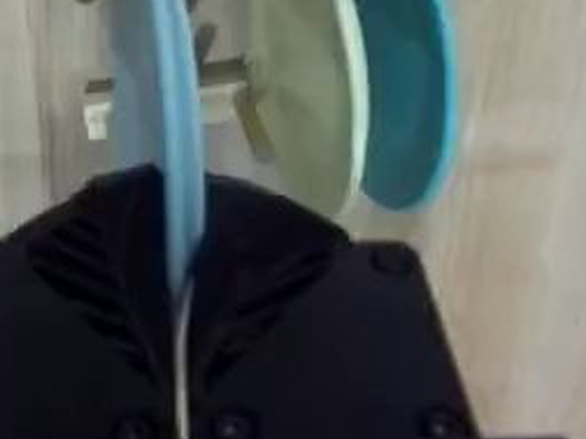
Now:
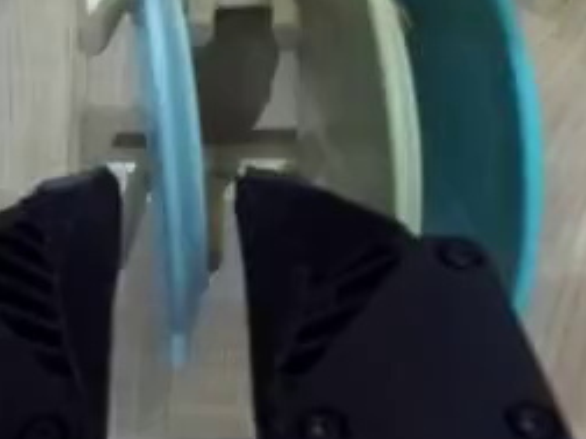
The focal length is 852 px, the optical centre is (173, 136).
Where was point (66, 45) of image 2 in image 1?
[28, 25]
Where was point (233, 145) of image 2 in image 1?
hidden
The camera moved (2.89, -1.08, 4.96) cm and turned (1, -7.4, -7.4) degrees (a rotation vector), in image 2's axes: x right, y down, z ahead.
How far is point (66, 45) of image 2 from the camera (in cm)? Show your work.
Same point in image 1: (28, 25)
Lens distortion: small
With the camera's turn undone = (28, 25) rotated by (-1, 7.4, 7.4) degrees = (154, 31)
Parallax in x = 154 − 66 = 88 px
Pixels from centre = 154 − 173 = -19 px
Depth = (focal length × move right − pixels from centre × move ahead) / parallax = (852 × 2.89 − (-19) × 4.96) / 88 = (2462.28 − (-94.24)) / 88 = 2556.52 / 88 = 29.1 cm
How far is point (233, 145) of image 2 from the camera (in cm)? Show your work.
Same point in image 1: hidden, so can't triangulate
Depth ≈ 29.5 cm
